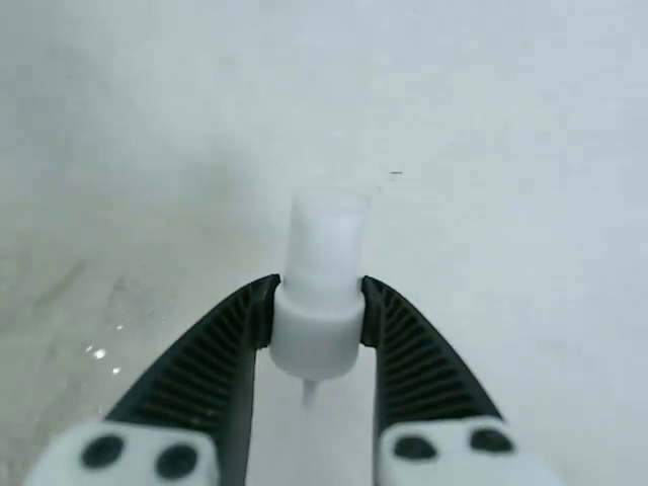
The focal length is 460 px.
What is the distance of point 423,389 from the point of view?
9.3 cm

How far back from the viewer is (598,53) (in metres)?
0.156

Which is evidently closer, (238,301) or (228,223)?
(238,301)

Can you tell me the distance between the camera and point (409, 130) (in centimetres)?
16.1

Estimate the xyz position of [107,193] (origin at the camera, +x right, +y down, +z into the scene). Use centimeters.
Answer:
(-8.5, -1.9, 17.4)

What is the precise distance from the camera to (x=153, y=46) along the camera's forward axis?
156 millimetres

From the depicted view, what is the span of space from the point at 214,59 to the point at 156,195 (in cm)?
5.4

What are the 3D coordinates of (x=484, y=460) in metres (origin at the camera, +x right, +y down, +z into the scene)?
(0.024, 0.034, 0.073)

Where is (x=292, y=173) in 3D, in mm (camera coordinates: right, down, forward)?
(-15, -26, 168)

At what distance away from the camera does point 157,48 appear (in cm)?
15.6

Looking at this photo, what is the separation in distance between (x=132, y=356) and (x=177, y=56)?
4.83 inches

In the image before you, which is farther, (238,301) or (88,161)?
(88,161)

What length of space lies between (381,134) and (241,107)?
0.164 feet

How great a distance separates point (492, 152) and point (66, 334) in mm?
185

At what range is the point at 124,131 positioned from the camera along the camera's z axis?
6.53 inches

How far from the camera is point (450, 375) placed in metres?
0.096

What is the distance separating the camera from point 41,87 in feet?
0.533

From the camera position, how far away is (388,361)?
0.335 ft

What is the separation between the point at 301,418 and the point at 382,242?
8.5 centimetres

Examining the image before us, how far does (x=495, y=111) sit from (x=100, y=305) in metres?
0.170
